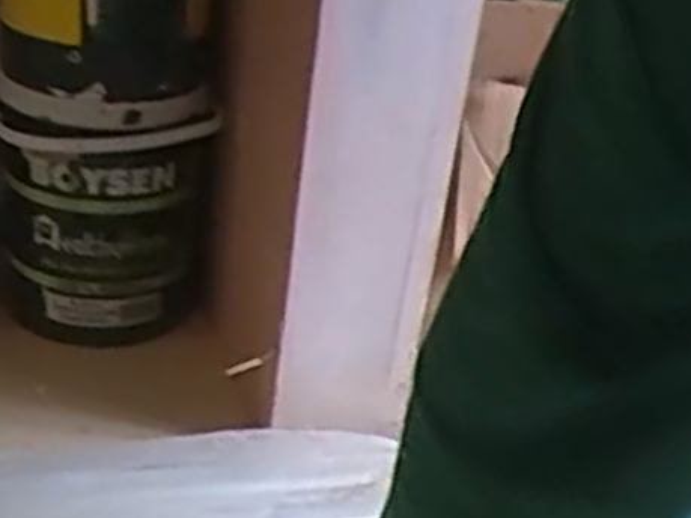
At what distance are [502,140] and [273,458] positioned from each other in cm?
31.6

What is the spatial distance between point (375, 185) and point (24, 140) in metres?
0.29

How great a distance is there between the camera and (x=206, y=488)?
27.06 inches

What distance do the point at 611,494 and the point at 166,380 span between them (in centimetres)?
69.0

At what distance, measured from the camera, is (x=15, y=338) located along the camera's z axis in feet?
2.90

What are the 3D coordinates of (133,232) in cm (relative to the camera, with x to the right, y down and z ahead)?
(-17.2, -2.1, 87.0)

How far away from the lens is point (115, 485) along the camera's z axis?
2.215 ft

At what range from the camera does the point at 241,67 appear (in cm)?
87.4

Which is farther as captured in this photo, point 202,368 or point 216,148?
point 202,368

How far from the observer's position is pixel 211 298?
0.95 meters

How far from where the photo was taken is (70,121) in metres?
0.81

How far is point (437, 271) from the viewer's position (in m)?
0.80

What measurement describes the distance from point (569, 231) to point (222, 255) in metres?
0.69

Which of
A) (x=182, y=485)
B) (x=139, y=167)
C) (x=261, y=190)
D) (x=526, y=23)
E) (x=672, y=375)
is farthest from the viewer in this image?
(x=526, y=23)

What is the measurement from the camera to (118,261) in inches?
34.57

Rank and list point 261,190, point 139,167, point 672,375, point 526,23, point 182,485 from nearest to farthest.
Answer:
point 672,375
point 182,485
point 139,167
point 261,190
point 526,23

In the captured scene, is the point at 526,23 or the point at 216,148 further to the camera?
the point at 526,23

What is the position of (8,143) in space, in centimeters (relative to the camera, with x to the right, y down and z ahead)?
(-26.2, -9.0, 83.4)

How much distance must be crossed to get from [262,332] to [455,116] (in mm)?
334

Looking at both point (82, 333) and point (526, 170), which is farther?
point (82, 333)

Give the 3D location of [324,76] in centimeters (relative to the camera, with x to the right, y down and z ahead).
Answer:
(-1.3, -11.1, 67.1)

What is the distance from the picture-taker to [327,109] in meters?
0.68

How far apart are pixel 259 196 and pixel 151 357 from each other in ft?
0.55
